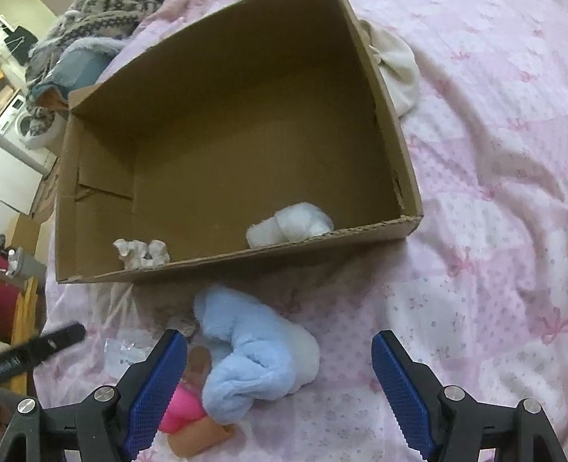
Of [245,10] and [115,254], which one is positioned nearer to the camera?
[245,10]

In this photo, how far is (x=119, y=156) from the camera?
0.30 metres

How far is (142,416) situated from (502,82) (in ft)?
1.28

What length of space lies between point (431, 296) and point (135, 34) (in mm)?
887

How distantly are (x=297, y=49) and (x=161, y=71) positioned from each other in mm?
124

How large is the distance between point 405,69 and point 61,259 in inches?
15.10

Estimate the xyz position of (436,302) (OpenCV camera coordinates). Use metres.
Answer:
(0.096, 0.043, 0.164)

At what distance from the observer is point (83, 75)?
0.49 metres

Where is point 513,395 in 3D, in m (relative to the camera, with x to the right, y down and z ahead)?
(0.145, 0.097, 0.119)

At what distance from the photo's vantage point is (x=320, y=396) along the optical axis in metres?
0.17

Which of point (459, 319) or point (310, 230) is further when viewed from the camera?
point (310, 230)

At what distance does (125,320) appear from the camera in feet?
0.86

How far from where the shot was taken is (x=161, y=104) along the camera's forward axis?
27.3 centimetres

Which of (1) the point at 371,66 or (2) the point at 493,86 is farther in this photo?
(2) the point at 493,86

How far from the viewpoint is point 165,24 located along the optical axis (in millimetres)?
670

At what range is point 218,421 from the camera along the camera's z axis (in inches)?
5.93

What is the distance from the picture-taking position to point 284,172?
9.86 inches

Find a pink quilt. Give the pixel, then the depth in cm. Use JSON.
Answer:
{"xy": [523, 166], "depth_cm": 18.6}
